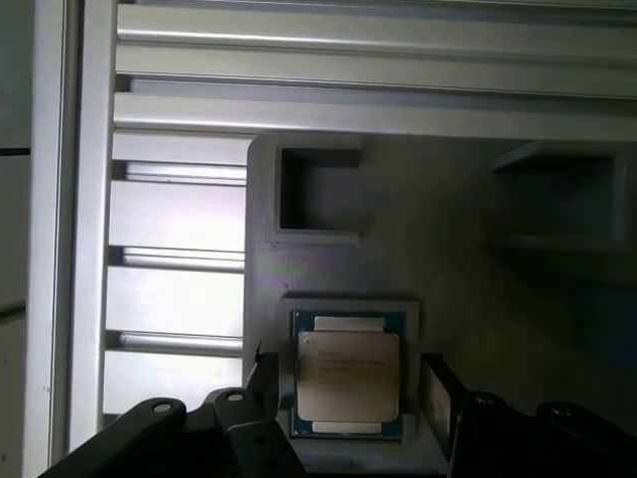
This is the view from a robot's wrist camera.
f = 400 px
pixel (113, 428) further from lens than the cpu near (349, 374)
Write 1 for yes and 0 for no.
0
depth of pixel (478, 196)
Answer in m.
~0.175 m
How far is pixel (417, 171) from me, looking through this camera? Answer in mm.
~176 mm
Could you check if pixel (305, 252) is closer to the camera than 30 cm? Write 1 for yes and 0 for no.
1
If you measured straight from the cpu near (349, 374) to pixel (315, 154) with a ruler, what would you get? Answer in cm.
~8.9 cm
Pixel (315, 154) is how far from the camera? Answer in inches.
~5.9 in
